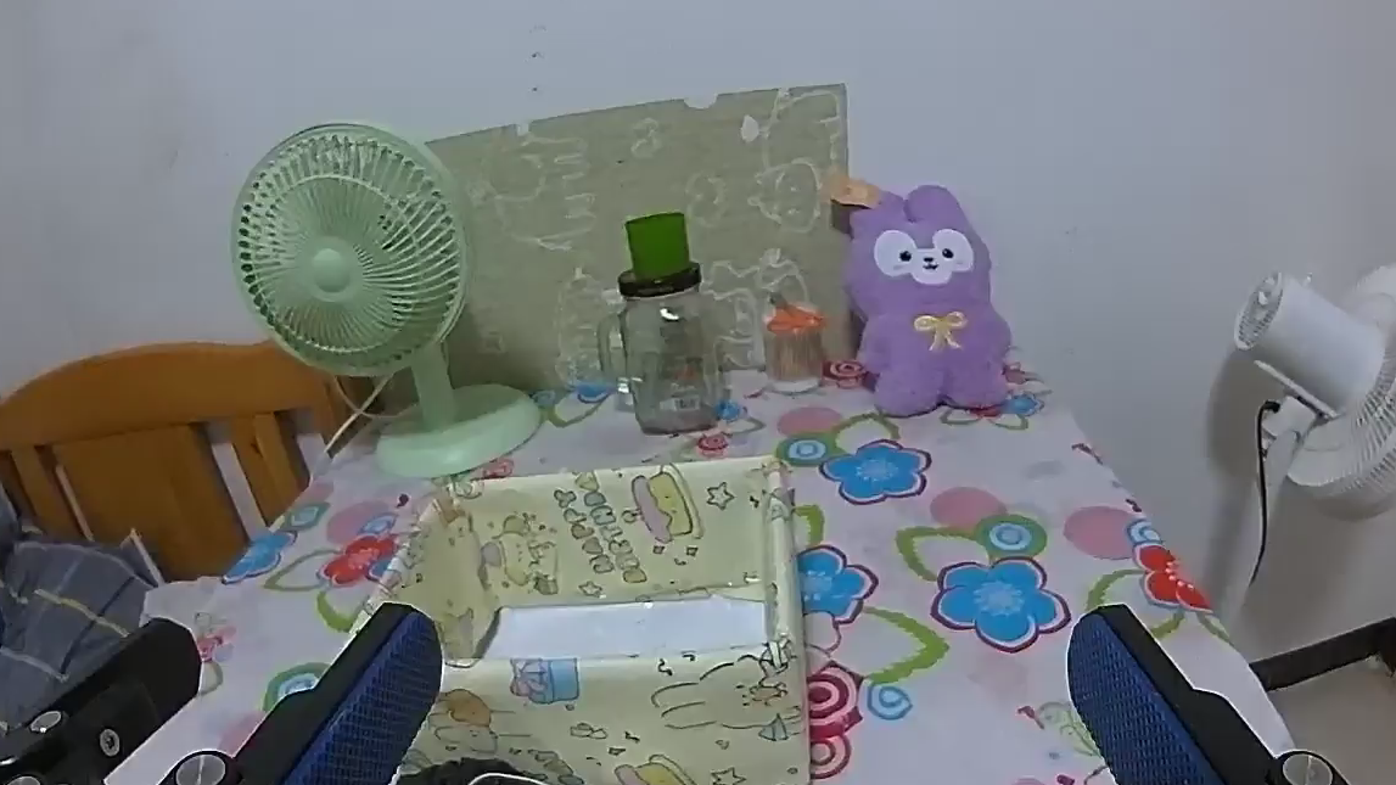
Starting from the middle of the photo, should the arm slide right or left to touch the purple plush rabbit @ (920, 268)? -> right
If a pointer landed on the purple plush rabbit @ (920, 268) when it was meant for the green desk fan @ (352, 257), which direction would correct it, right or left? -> left
